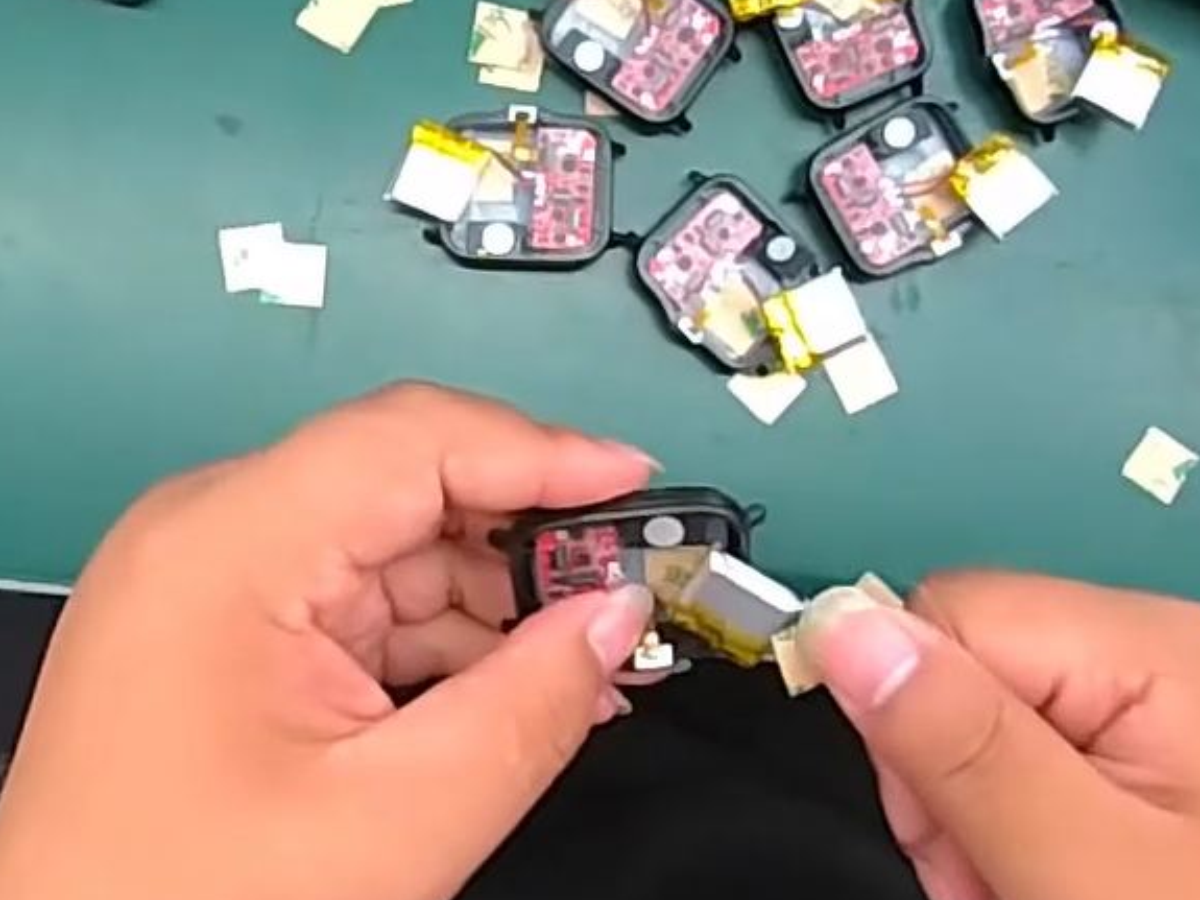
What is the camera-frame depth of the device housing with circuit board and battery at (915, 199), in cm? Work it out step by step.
Edge pixels: (845, 258), (1026, 154)
Actual span across the line of sight: about 5.3 cm
Span in the image = sqrt((1026 - 845)^2 + (258 - 154)^2) = 209 px
Focal length: about 1270 px
Distance = focal length * actual span / span in the image = 1270 * 5.3 / 209 = 32.2 cm
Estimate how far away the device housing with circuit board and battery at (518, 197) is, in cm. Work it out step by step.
Edge pixels: (387, 192), (613, 192)
Actual span across the line of sight: about 5.6 cm
Span in the image = 613 - 387 = 226 px
Distance = focal length * actual span / span in the image = 1270 * 5.6 / 226 = 31.5 cm
